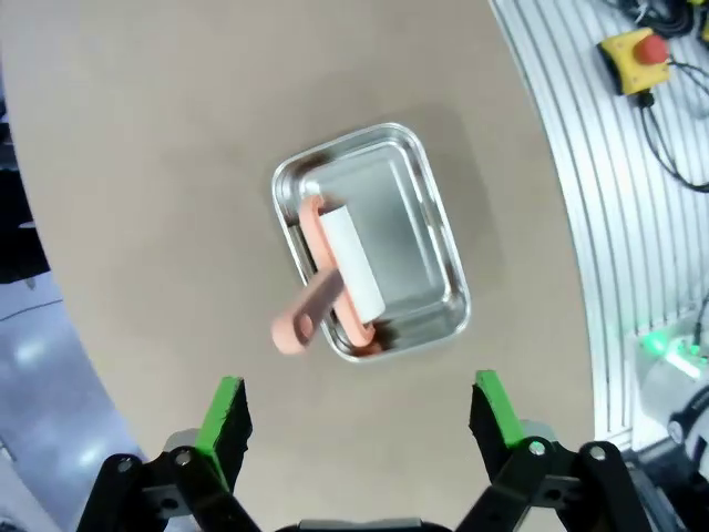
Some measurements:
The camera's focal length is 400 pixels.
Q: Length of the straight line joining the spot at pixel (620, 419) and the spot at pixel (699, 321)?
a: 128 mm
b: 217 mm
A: b
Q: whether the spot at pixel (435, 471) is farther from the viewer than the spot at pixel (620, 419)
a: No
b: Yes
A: a
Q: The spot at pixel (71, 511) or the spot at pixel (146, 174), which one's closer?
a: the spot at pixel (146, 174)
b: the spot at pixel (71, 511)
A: a
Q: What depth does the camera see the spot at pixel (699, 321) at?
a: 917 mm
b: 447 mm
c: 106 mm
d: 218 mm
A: b
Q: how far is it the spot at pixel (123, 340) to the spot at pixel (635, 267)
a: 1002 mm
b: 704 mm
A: b
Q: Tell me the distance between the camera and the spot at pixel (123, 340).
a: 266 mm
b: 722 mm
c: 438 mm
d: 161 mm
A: c
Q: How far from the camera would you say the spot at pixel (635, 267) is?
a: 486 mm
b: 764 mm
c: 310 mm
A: a
